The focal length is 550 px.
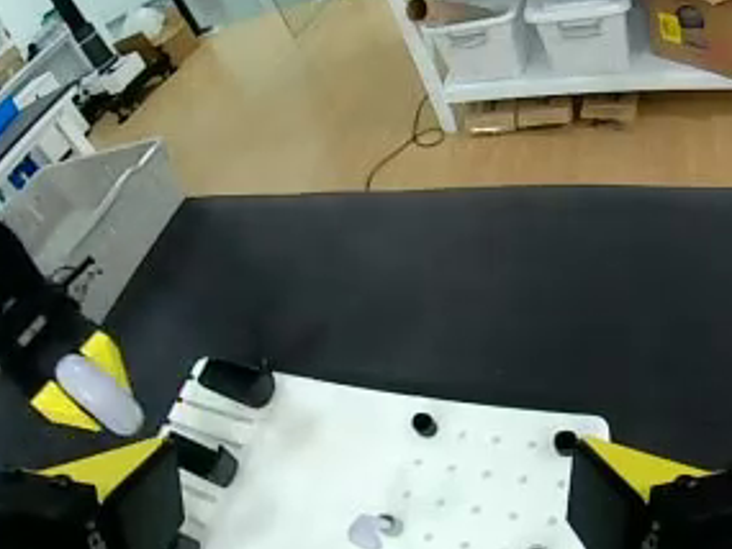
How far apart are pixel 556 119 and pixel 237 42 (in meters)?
2.713

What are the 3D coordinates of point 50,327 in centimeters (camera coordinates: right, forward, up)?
(-21.6, 32.7, -3.7)

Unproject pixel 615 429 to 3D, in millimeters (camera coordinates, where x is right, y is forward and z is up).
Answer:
(128, 253, -82)

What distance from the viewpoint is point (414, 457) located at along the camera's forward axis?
0.287 meters

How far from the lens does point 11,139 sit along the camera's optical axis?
1.455 meters

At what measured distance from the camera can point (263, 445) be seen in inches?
13.10

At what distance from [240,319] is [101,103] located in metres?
3.748

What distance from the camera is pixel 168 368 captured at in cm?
43.1

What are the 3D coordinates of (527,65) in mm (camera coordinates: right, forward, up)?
(505, 1568, 659)

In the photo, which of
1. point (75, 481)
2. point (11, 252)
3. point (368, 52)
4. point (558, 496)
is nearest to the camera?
point (75, 481)

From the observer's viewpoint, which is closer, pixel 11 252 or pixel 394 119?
pixel 11 252

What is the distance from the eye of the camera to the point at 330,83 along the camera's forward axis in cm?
246.0

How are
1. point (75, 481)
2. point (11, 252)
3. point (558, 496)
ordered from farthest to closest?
point (11, 252) > point (558, 496) > point (75, 481)

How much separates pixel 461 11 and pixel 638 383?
4.911 feet

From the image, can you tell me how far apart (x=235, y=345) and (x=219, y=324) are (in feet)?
0.108

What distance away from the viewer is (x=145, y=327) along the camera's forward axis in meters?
0.482

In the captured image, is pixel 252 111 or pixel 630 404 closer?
pixel 630 404

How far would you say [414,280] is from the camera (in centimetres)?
38.3

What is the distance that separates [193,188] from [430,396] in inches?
86.09

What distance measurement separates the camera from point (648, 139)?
141.2 cm

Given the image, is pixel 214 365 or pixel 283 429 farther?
pixel 214 365

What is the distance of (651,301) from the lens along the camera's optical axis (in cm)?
29.0

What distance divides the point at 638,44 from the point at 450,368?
4.992 feet
